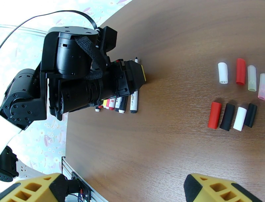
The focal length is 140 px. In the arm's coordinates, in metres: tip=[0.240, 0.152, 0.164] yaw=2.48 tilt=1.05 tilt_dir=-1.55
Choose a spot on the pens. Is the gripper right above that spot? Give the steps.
Pens: pixel (133, 101)
Spot straight below the gripper: (202, 158)
Error right in the picture ≈ -0.142 m
Error up in the picture ≈ 0.127 m
Picture right, in the arm's axes = (cos(yaw), sin(yaw)) = (cos(2.48), sin(2.48)) = (-0.789, 0.614)
Picture up, in the arm's axes = (-sin(yaw), cos(yaw)) = (-0.614, -0.789)
Move = error right × picture right + error up × picture up = -0.142 × (-0.789, 0.614) + 0.127 × (-0.614, -0.789) = (0.034, -0.187) m
Target = tip + move = (0.240, 0.152) + (0.034, -0.187) = (0.274, -0.035) m
Distance to move = √(0.034² + (-0.187)²) = 0.190 m
Lined up (within 0.02 m)? 0.190 ≥ 0.02, so no
